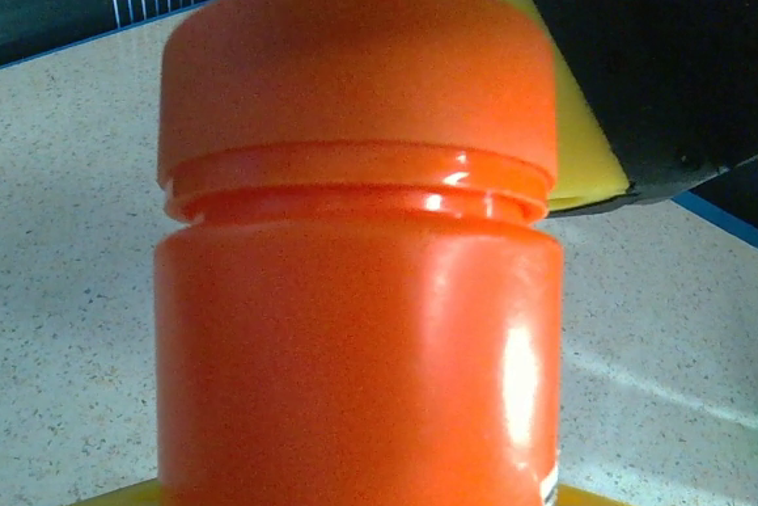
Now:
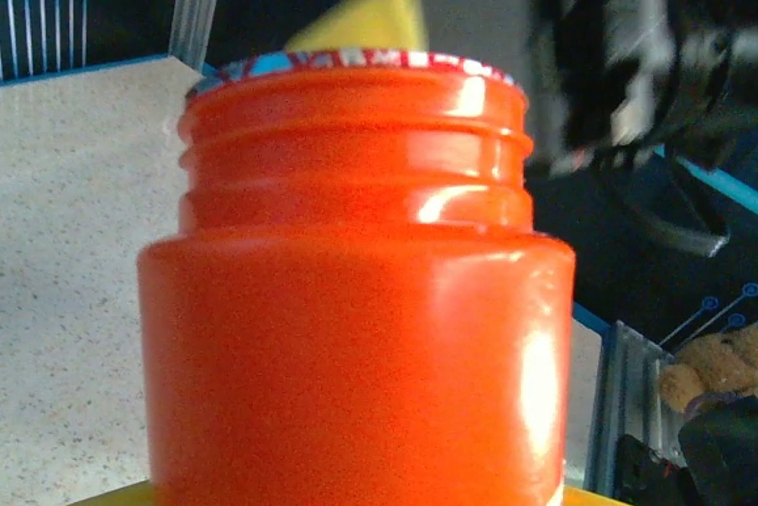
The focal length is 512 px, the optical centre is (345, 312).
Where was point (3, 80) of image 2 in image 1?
[120, 26]
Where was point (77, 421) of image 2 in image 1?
hidden
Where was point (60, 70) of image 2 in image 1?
[171, 10]
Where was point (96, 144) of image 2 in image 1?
hidden
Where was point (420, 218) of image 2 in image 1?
moved
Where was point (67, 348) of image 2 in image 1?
hidden
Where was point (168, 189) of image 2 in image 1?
hidden
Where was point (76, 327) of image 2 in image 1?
hidden
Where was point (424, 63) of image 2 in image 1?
moved
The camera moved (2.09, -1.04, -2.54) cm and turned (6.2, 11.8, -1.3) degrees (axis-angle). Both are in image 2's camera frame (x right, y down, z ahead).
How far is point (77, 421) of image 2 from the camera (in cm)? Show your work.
Match in image 1: hidden, so can't triangulate
Estimated depth: about 32.8 cm
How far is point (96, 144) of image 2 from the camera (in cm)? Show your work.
Match in image 1: hidden, so can't triangulate
Estimated depth: about 52.6 cm
